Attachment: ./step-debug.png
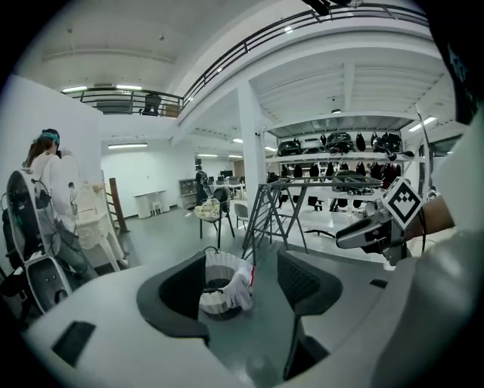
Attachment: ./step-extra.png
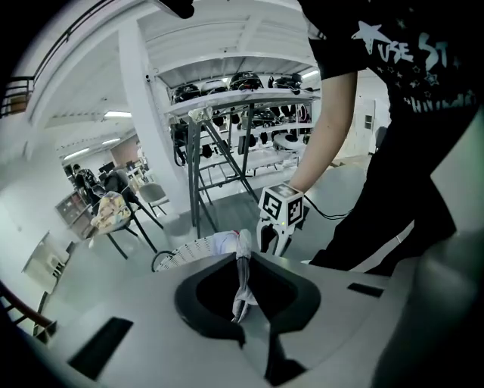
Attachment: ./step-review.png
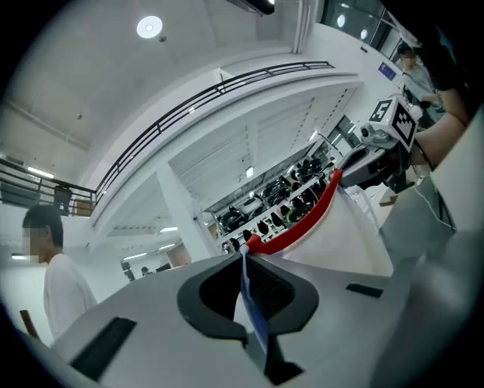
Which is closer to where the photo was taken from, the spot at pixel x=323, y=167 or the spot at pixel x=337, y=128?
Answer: The spot at pixel x=323, y=167
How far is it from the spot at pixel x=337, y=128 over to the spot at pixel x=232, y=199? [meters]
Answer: 5.59 meters
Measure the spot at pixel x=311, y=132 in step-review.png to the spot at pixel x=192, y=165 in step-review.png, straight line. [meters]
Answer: 4.27 meters
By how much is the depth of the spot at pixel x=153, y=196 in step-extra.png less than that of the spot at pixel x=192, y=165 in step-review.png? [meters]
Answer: 0.88 meters
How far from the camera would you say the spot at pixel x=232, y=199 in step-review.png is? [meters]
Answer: 1.76 meters
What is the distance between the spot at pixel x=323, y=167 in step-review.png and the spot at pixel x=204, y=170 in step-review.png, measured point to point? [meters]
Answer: 2.22 meters
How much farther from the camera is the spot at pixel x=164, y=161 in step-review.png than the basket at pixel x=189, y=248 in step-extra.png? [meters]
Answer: 0.89 meters
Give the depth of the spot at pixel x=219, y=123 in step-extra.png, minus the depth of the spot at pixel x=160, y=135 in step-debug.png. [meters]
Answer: -1.17 meters
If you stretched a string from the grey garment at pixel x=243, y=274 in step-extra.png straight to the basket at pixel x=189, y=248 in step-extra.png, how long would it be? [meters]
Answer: 0.47 meters
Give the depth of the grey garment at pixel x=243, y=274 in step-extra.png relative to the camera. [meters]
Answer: 0.09 meters
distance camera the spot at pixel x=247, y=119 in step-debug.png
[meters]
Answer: 1.38 meters
